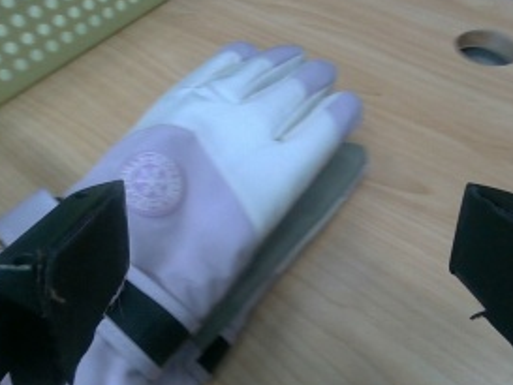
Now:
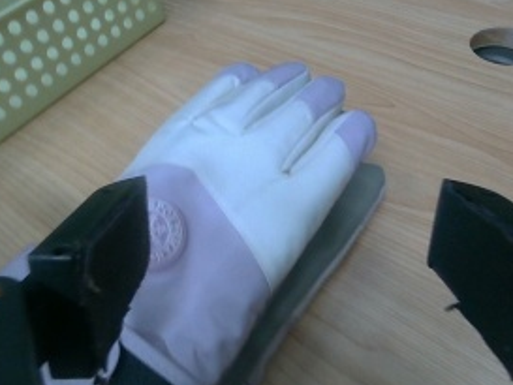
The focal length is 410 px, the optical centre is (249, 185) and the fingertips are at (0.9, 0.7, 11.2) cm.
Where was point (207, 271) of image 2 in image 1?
[202, 220]
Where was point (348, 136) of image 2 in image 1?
[336, 113]
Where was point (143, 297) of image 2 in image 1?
[143, 240]
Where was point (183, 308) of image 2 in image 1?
[177, 253]
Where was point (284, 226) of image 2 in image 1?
[274, 185]
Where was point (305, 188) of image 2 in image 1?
[295, 155]
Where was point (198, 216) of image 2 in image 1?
[196, 173]
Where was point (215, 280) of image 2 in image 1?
[208, 229]
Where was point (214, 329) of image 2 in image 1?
[205, 269]
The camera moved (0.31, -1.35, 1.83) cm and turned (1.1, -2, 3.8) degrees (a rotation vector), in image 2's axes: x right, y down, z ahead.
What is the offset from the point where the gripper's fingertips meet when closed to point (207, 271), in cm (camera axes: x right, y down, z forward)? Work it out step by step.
Same point in image 1: (202, 220)
Lens distortion: small
Without the rotation = (202, 220) rotated by (-1.1, 2, -3.8) degrees = (219, 230)
Shift in y = 230 − 271 = -41 px
Pixels from centre = 230 − 185 = 45 px
Depth = (focal length × move down − pixels from centre × move ahead) ÷ shift = (410 × (-1.35) − 45 × 1.83) ÷ (-41) = (-553.5 − 82.35) ÷ (-41) = -635.85 ÷ (-41) = 15.5 cm
Right of the camera = (x − centre x) × depth ÷ focal length = (207 − 249) × 15.5 ÷ 410 = -1.6 cm
Down from the camera = (y − centre y) × depth ÷ focal length = (271 − 185) × 15.5 ÷ 410 = 3.3 cm
From the fingertips = (right, down, depth) − fingertips = (-1.6, 3.3, 15.5) − (0.9, 0.7, 11.2) = (-2.5, 2.6, 4.3) cm
Would the fingertips close on that exact spot? no
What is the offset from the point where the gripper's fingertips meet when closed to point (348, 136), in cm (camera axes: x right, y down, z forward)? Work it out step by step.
Same point in image 1: (336, 113)
Lens distortion: small
Without the rotation = (336, 113) rotated by (-1.1, 2, -3.8) degrees = (346, 114)
Shift in y = 114 − 136 = -22 px
Pixels from centre = 114 − 185 = -71 px
Depth = (focal length × move down − pixels from centre × move ahead) ÷ shift = (410 × (-1.35) − (-71) × 1.83) ÷ (-22) = (-553.5 − (-129.93)) ÷ (-22) = -423.57 ÷ (-22) = 19.3 cm
Right of the camera = (x − centre x) × depth ÷ focal length = (348 − 249) × 19.3 ÷ 410 = 4.7 cm
Down from the camera = (y − centre y) × depth ÷ focal length = (136 − 185) × 19.3 ÷ 410 = -2.3 cm
From the fingertips = (right, down, depth) − fingertips = (4.7, -2.3, 19.3) − (0.9, 0.7, 11.2) = (3.8, -3.0, 8.1) cm
Would the fingertips close on that exact spot? no
